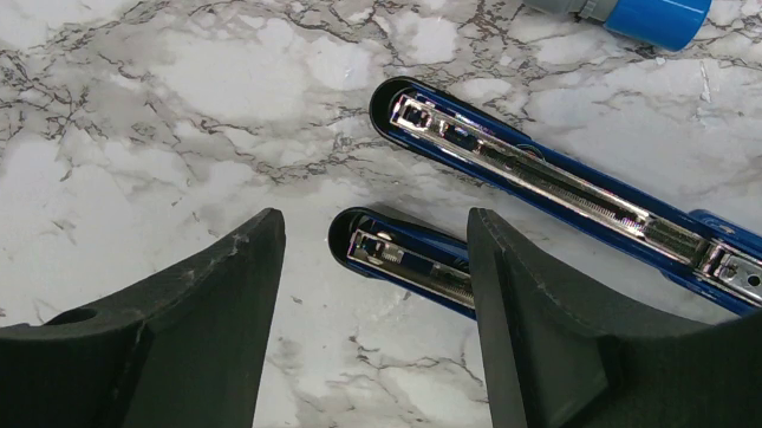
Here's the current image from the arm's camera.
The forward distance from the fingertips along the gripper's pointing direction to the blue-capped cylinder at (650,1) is 8.1cm.
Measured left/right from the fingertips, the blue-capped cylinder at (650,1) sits 9.9cm right.
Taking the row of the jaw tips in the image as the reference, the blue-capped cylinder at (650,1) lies above it.
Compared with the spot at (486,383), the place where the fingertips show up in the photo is higher.
